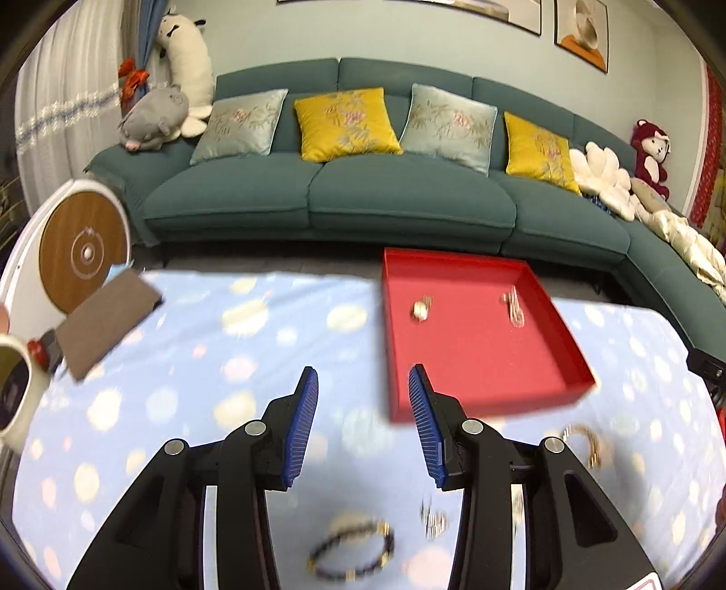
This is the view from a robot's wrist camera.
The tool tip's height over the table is 144 mm.
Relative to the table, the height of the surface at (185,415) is 0 mm.
